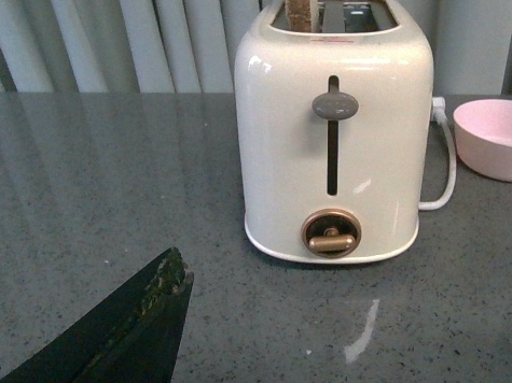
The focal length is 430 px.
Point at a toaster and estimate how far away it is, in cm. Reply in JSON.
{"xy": [334, 100], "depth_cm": 22.0}
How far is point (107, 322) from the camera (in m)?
0.07
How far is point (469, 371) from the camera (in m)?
0.24
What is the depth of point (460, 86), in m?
0.62
